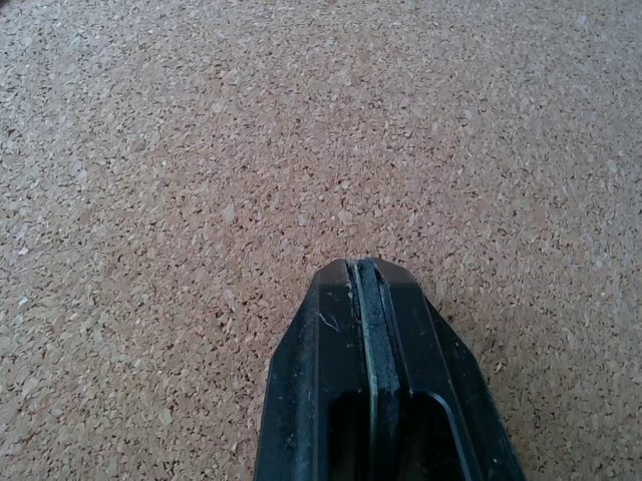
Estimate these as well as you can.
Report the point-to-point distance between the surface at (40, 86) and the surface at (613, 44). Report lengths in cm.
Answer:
Around 20.1 centimetres
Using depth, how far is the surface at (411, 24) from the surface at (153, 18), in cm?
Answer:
Around 9.3 centimetres
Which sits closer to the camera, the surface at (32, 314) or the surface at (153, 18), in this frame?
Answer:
The surface at (32, 314)
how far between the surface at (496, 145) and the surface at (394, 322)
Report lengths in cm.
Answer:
Around 8.4 centimetres
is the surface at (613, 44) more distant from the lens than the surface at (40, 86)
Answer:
Yes
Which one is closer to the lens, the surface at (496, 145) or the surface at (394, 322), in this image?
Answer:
The surface at (394, 322)
